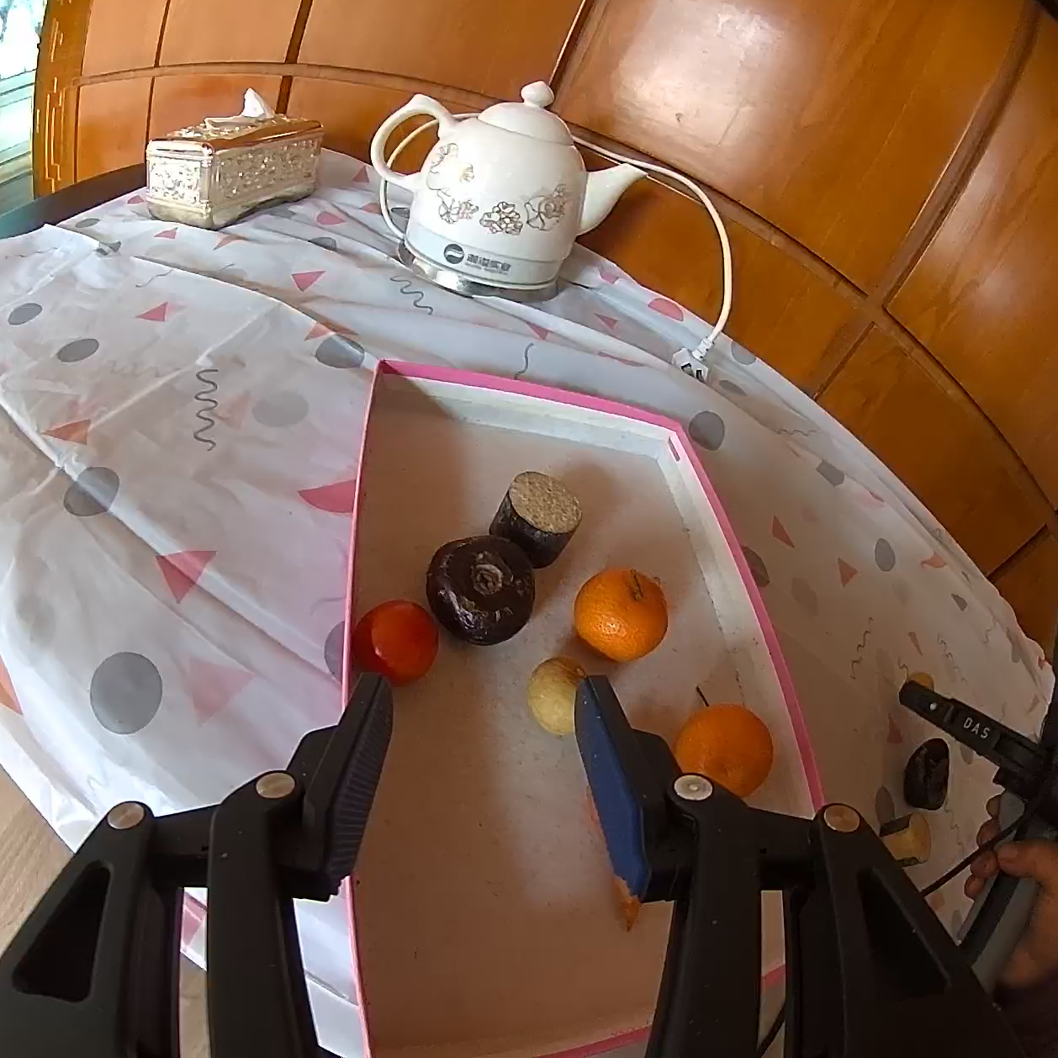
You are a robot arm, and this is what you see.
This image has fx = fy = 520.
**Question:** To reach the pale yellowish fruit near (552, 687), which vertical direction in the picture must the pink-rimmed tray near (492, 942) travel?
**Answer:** up

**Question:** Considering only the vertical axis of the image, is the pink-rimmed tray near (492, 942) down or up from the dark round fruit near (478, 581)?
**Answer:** down

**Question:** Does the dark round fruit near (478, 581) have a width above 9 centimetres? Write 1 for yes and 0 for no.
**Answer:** 0

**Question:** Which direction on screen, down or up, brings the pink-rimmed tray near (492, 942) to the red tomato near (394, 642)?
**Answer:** up

